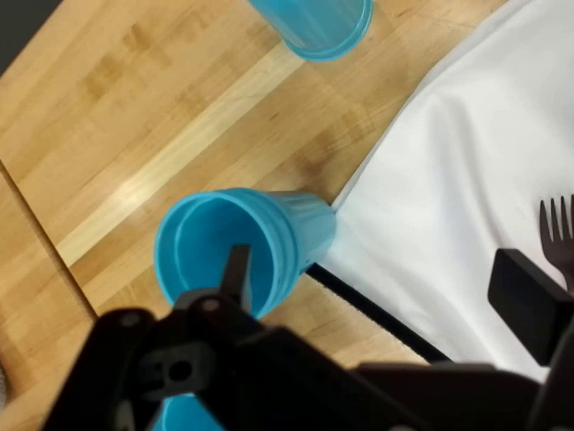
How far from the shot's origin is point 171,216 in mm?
232

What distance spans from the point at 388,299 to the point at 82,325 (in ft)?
1.042

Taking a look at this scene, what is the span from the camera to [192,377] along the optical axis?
0.114 m

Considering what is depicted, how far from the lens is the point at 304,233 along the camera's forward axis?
0.846 feet

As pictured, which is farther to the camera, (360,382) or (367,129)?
(367,129)

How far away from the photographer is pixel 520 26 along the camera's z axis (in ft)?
0.955

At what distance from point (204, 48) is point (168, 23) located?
1.62 inches

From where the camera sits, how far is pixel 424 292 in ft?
1.093

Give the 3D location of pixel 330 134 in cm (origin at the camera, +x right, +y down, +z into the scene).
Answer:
(3.5, -6.4, 34.7)

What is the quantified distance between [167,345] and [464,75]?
284 millimetres

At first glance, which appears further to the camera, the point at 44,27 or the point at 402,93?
the point at 44,27

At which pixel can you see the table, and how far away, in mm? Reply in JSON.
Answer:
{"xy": [109, 131], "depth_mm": 416}

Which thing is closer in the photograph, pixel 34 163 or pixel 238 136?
pixel 238 136

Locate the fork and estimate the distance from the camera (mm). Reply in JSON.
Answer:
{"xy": [564, 242], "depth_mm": 299}

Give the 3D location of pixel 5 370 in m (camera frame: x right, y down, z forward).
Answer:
(-0.322, 0.177, 0.507)

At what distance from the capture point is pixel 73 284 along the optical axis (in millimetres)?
462

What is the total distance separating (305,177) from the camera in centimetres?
35.8

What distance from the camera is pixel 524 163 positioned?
0.302 m

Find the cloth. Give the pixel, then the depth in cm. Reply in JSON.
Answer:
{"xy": [448, 198], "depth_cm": 32.0}

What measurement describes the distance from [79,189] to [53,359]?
0.629ft
